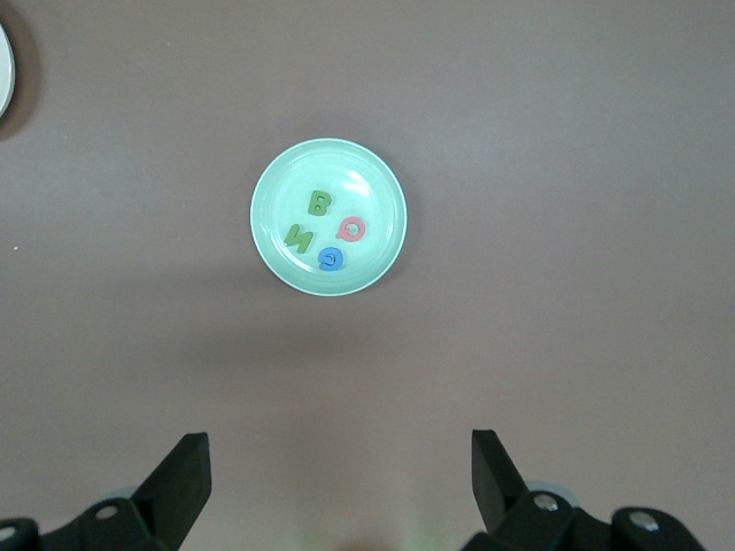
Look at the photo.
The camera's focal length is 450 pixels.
width (the green plate at (327, 209)):
0.196m
range to the green plate at (327, 209):
0.581m
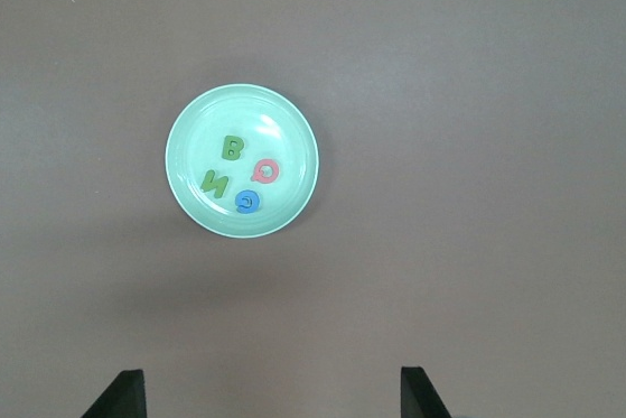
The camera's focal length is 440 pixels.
range to the green plate:
0.580m
